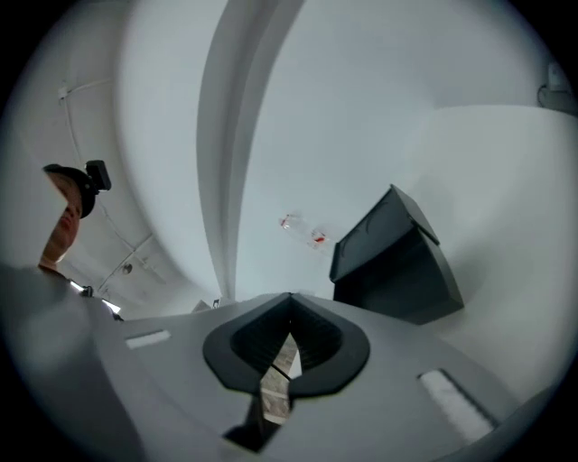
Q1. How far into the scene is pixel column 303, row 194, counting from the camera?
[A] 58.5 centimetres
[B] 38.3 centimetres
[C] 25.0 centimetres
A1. [A] 58.5 centimetres

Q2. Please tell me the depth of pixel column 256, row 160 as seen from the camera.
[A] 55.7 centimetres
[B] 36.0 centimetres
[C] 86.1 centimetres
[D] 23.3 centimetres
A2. [A] 55.7 centimetres

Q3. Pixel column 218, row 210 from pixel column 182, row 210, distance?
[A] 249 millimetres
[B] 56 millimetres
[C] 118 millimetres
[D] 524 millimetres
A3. [A] 249 millimetres

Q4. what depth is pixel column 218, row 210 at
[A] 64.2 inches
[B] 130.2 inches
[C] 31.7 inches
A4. [C] 31.7 inches

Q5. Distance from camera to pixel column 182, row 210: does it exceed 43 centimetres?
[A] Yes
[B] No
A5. [A] Yes

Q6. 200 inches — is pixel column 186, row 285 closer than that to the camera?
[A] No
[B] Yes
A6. [B] Yes

